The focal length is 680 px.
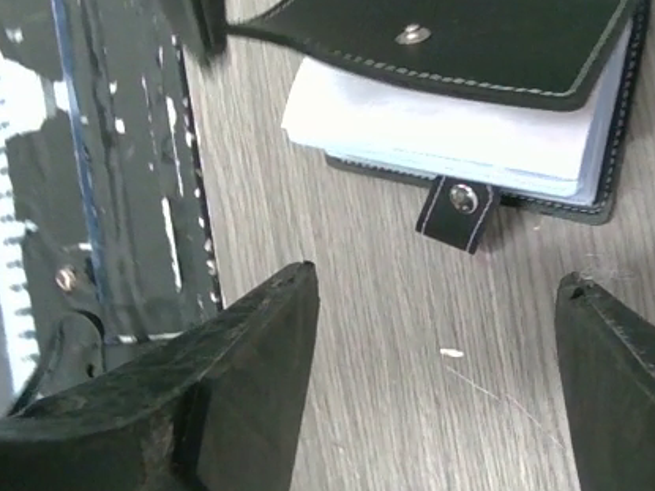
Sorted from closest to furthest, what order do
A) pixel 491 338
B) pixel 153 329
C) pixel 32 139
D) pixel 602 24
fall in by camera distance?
pixel 602 24 → pixel 491 338 → pixel 153 329 → pixel 32 139

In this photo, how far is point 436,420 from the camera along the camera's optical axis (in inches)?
9.64

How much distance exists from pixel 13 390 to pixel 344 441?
178 millimetres

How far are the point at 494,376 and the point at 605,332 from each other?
5.31 inches

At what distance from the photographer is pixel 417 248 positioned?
24.1cm

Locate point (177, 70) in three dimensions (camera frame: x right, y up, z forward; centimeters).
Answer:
(-6.0, 7.2, 29.0)

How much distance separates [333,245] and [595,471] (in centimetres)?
16.2

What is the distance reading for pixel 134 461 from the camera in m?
0.069

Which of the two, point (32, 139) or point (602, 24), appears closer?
point (602, 24)

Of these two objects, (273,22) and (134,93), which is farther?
(134,93)

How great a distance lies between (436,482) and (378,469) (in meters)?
0.024

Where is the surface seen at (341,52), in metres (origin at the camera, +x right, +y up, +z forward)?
(0.004, 0.047, 0.165)

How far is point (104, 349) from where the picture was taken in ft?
1.038

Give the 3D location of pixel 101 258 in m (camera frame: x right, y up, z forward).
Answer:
(-0.096, -0.005, 0.318)

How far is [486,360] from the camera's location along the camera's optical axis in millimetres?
232

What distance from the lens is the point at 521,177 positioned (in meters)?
0.182

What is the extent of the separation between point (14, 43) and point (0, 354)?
0.479ft

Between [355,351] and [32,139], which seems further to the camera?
[32,139]

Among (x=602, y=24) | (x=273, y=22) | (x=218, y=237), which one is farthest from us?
(x=218, y=237)

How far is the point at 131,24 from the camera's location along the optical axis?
11.80 inches

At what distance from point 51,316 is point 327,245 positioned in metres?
0.147

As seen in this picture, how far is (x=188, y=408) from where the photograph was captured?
84 millimetres

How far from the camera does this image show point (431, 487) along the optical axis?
0.249 meters
